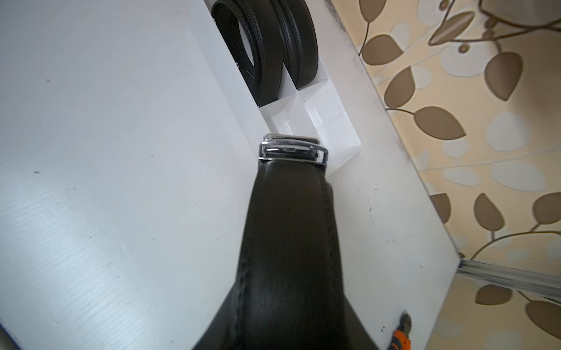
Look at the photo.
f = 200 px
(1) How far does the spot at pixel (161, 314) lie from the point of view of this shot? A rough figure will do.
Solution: Roughly 25 cm.
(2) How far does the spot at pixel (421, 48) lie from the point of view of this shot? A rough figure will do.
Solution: Roughly 43 cm.
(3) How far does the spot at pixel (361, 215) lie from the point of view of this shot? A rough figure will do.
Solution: Roughly 46 cm.
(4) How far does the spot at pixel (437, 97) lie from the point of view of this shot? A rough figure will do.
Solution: Roughly 46 cm.
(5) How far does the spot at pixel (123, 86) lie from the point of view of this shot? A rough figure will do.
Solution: Roughly 28 cm.
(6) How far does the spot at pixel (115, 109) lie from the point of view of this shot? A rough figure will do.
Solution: Roughly 27 cm.
